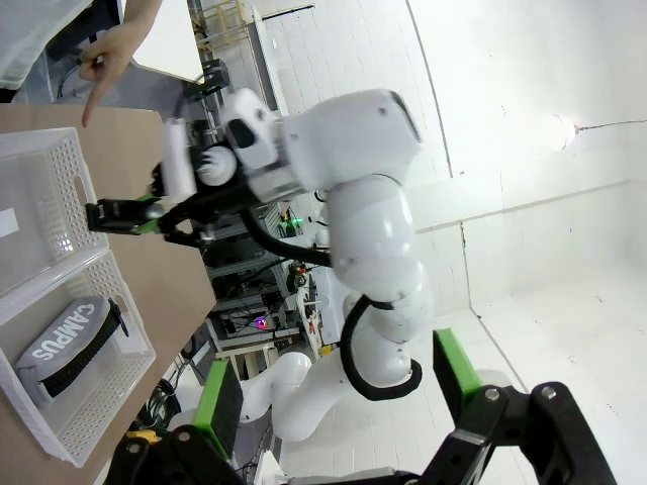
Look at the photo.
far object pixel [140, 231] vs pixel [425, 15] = Pixel [425, 15]
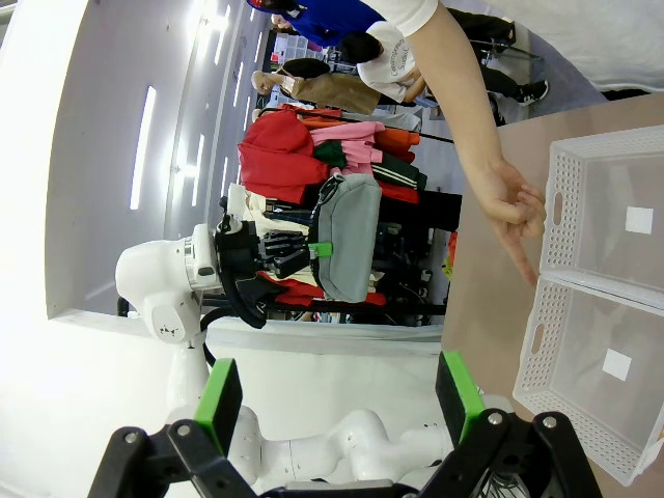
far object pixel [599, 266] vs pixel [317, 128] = Pixel [317, 128]
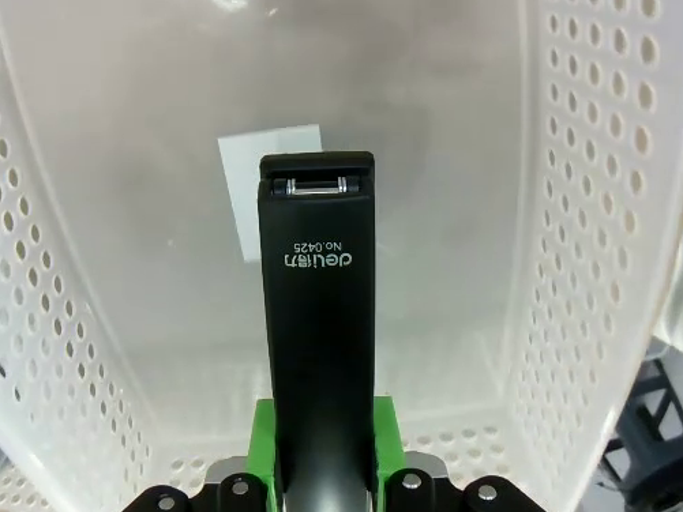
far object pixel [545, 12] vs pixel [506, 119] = Pixel [506, 119]
